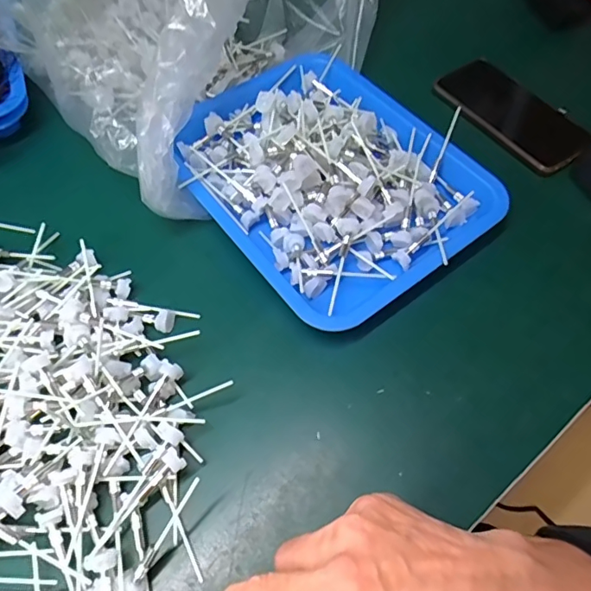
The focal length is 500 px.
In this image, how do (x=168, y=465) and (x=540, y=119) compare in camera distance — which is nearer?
(x=168, y=465)

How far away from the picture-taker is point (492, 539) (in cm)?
23.8

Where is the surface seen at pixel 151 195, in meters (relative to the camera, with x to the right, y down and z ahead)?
(-0.120, -0.083, 0.416)

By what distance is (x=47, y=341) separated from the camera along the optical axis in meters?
0.386

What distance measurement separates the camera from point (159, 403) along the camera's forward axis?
366mm

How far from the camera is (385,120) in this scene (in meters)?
0.504

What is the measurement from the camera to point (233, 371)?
390 mm

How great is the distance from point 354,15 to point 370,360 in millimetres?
382

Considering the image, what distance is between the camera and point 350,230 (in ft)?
1.384

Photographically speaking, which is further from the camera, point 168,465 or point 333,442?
point 333,442

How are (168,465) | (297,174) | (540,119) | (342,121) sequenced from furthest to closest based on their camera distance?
1. (540,119)
2. (342,121)
3. (297,174)
4. (168,465)

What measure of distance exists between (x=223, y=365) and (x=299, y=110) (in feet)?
0.804

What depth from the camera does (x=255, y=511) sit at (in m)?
0.336

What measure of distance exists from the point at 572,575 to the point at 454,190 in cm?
32.8

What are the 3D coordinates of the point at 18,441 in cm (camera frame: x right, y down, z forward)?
(-18.7, 9.8, 33.5)

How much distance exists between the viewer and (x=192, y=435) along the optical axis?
363 mm

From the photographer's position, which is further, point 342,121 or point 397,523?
point 342,121

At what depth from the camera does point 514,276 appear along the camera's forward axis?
42.8 cm

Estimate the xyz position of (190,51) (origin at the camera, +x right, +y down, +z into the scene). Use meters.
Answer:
(-0.086, -0.201, 0.409)

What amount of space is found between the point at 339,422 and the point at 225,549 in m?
0.115

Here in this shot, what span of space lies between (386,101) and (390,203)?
0.134 meters

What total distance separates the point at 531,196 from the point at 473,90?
0.190 m

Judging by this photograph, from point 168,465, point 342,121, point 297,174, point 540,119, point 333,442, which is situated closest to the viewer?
point 168,465
